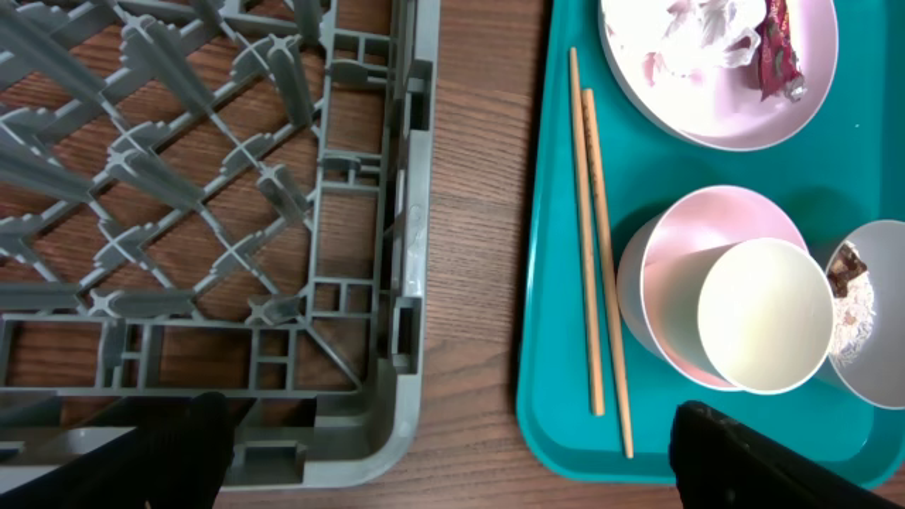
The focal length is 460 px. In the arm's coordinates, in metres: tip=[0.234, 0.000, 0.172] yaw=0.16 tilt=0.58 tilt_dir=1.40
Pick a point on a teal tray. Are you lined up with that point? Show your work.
Teal tray: pixel (830, 174)
Going straight down, the gripper lands at: (405, 363)
Error right in the image ≈ 0.335 m
Error up in the image ≈ 0.122 m
Image right, in the arm's axes = (cos(yaw), sin(yaw)) = (cos(0.16), sin(0.16)) = (0.987, 0.159)
Image up, in the arm's axes = (-sin(yaw), cos(yaw)) = (-0.159, 0.987)
Move = error right · image right + error up · image up = 0.335 · (0.987, 0.159) + 0.122 · (-0.159, 0.987) = (0.311, 0.174) m
New position = tip + move = (0.234, 0.000) + (0.311, 0.174) = (0.545, 0.174) m
Length of the move = √(0.311² + 0.174²) = 0.356 m
Lined up (within 0.02 m)? 0.356 ≥ 0.02, so no
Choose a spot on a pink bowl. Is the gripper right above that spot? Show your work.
Pink bowl: pixel (724, 217)
Going straight down, the gripper lands at: (405, 363)
Error right in the image ≈ 0.206 m
Error up in the image ≈ 0.078 m
Image right, in the arm's axes = (cos(yaw), sin(yaw)) = (cos(0.16), sin(0.16)) = (0.987, 0.159)
Image up, in the arm's axes = (-sin(yaw), cos(yaw)) = (-0.159, 0.987)
Move = error right · image right + error up · image up = 0.206 · (0.987, 0.159) + 0.078 · (-0.159, 0.987) = (0.191, 0.110) m
New position = tip + move = (0.234, 0.000) + (0.191, 0.110) = (0.425, 0.110) m
Length of the move = √(0.191² + 0.110²) = 0.220 m
Lined up (within 0.02 m)? 0.220 ≥ 0.02, so no
